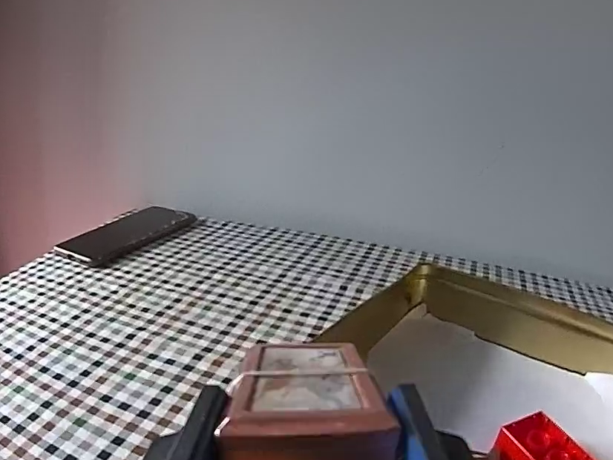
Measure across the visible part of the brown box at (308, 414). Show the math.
True span: about 3.8 cm
Edge pixels: (225, 414), (392, 414)
Span in pixels = 392 - 225 = 167 px
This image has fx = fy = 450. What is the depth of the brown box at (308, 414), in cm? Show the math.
Depth = focal length * true span / span in pixels = 450 * 3.8 / 167 = 10.2 cm
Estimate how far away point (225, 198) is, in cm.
54.7
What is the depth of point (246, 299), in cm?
35.8
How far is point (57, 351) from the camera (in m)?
0.269
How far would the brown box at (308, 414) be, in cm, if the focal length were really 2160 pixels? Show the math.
Depth = focal length * true span / span in pixels = 2160 * 3.8 / 167 = 49.1 cm
